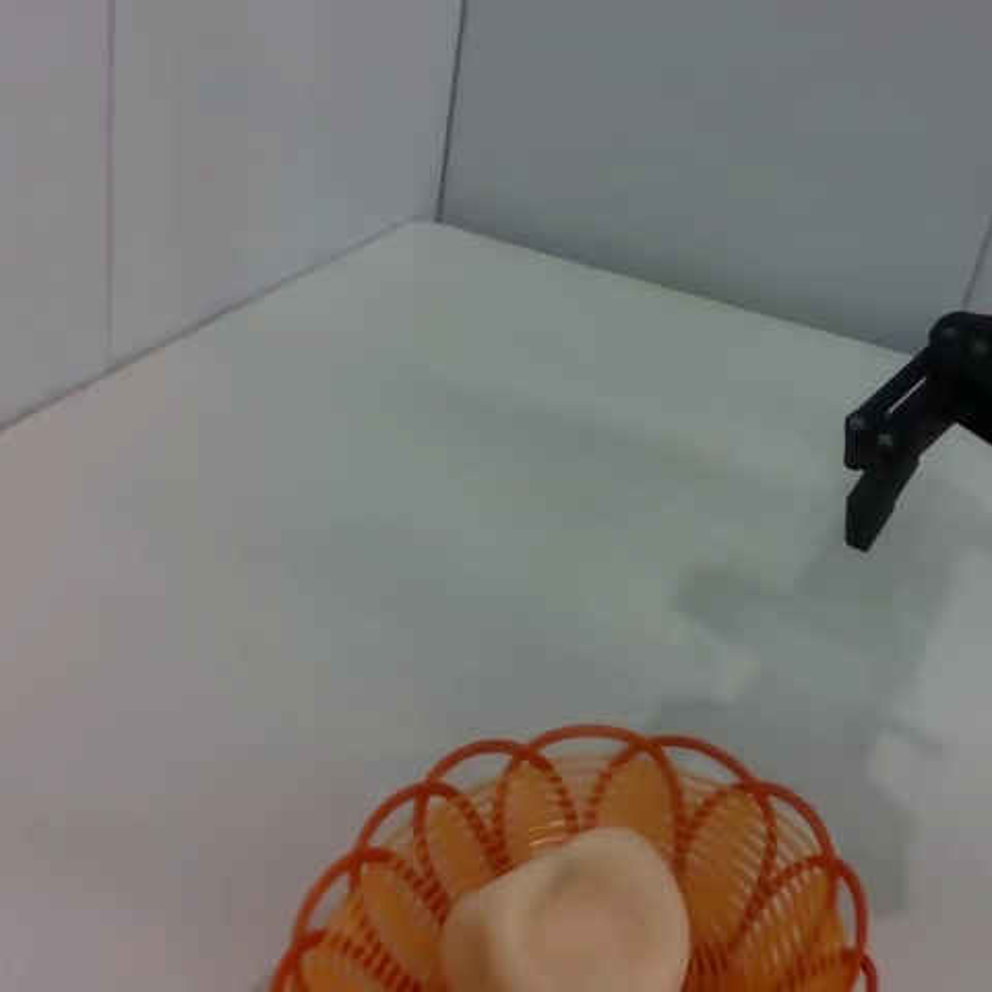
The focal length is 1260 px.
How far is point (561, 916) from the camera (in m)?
0.302
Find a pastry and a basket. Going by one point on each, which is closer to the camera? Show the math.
Pastry: at (563, 926), depth ≈ 30.1 cm
Basket: at (747, 893), depth ≈ 35.7 cm
Compare the depths: 30.1 < 35.7
Closer to the camera: pastry
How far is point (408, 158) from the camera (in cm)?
86.4
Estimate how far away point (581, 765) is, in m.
0.374
